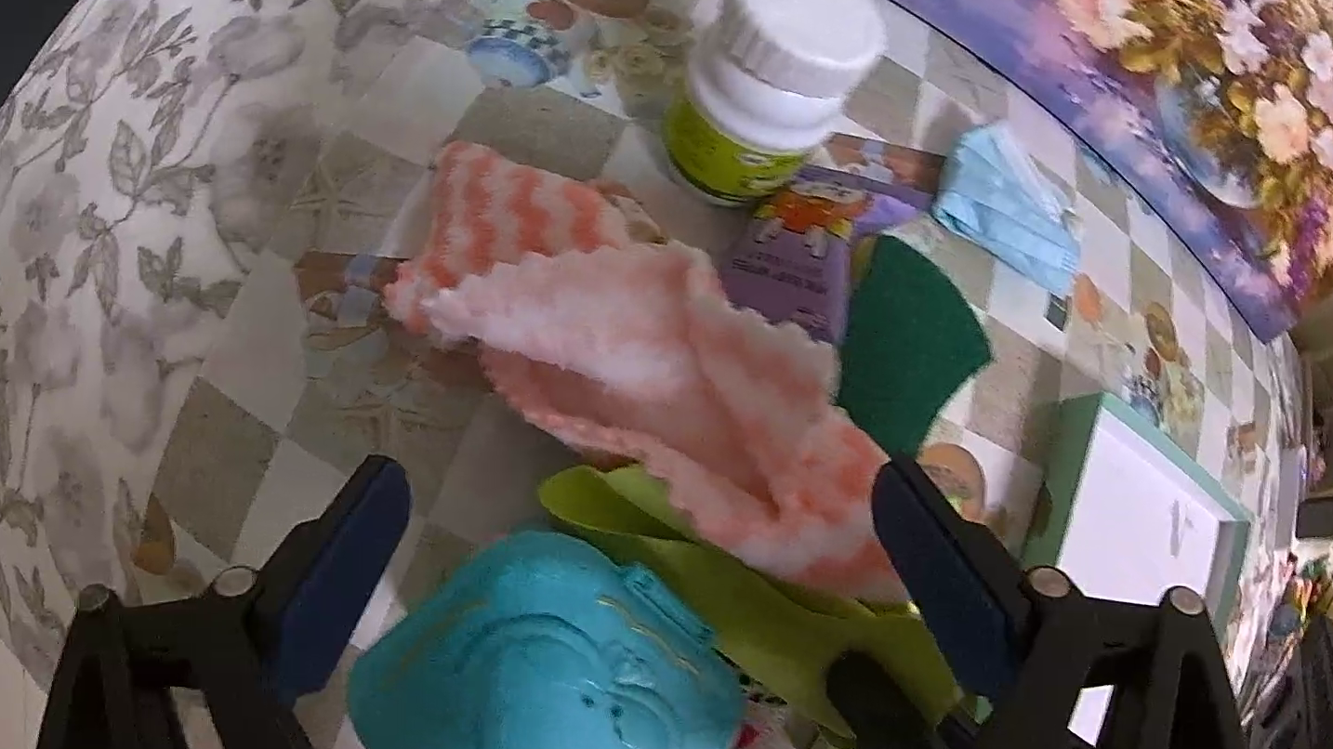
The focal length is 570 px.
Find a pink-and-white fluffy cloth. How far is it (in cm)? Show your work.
Location: (610, 339)
Edge pixels: (618, 455), (724, 297)
Apparent size = sqrt((724 - 618)^2 + (455 - 297)^2) = 190 px
Actual size: about 5.0 cm
Depth = focal length * actual size / apparent size = 570 * 5.0 / 190 = 15.0 cm
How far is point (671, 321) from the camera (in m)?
0.152
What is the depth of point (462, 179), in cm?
19.4
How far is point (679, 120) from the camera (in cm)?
20.5
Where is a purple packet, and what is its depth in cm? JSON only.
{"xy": [785, 269], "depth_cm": 20.2}
